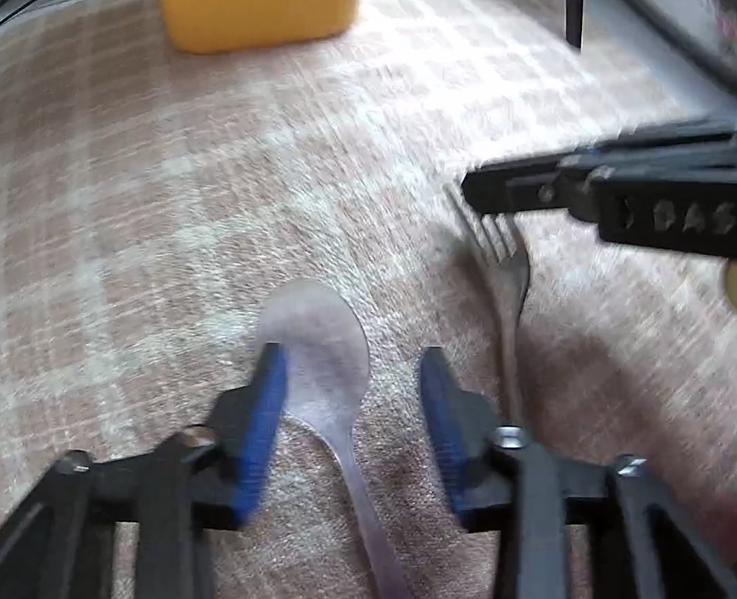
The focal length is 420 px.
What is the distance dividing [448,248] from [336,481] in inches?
3.93

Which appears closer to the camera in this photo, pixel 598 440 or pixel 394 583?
pixel 394 583

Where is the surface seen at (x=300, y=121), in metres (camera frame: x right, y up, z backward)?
(-0.032, 0.084, -0.187)

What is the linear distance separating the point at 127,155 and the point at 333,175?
9.8 centimetres

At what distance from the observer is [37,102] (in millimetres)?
169

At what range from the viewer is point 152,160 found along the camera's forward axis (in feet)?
0.54

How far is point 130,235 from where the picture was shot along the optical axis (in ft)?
0.49

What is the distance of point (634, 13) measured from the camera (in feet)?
1.23

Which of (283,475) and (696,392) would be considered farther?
(696,392)

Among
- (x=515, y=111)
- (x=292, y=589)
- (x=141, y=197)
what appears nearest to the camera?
(x=292, y=589)

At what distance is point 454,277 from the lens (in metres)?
0.17

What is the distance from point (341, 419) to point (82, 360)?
9.6 cm

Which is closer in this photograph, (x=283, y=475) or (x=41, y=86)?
(x=283, y=475)

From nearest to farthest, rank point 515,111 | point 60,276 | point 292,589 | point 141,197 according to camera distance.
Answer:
point 292,589, point 60,276, point 141,197, point 515,111

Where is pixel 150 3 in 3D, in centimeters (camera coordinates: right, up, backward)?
(-15.7, 20.9, -21.9)

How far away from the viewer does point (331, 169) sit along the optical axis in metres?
0.18

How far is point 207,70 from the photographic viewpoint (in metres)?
0.19

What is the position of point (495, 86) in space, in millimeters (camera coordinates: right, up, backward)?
(79, 127, -225)

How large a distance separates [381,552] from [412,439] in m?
0.04

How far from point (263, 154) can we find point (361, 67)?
3.37 inches

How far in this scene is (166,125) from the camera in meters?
0.17

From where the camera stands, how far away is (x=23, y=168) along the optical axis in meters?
0.15
